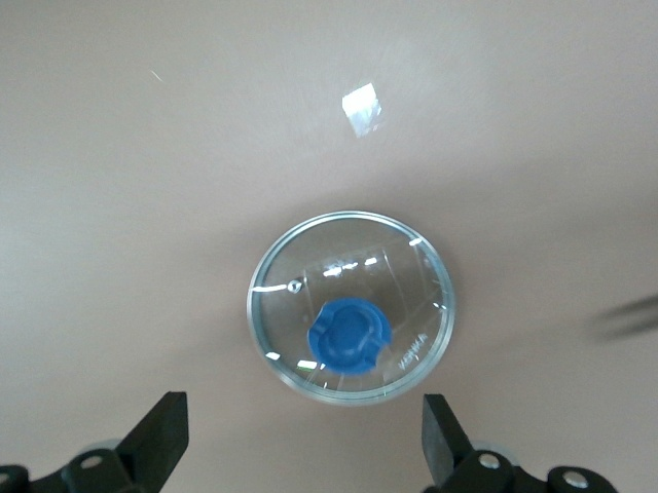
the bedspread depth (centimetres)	no bedspread in view
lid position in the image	(x=352, y=306)
